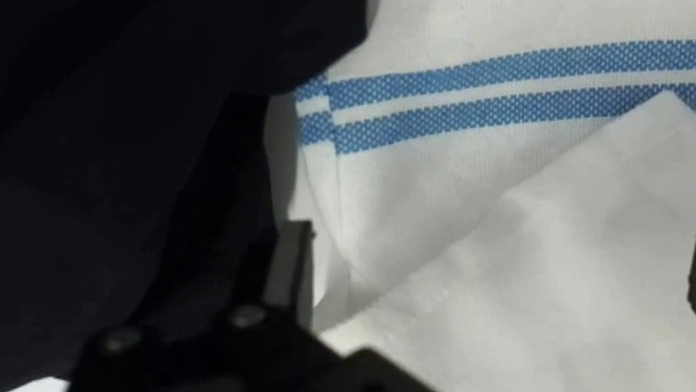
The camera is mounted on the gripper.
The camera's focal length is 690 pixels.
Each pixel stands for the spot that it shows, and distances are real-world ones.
Q1. Between point 15,65 and point 474,174, what's the distance? Answer in a sentence.
A1. The distance from point 15,65 to point 474,174 is 14.6 cm.

Q2. Straight-line distance, point 484,222 to point 355,273? Answer in a sentence.
A2. From point 484,222 to point 355,273 it is 5.5 cm.

Q3. what's the gap in depth from point 15,65 to point 355,273
Answer in a sentence.
A3. Point 355,273 is farther from the camera than point 15,65 by 9.7 cm.

Q4. How far from the camera would you say point 380,142 is? Answer in a sentence.
A4. From the look of it, point 380,142 is 24.1 cm from the camera.

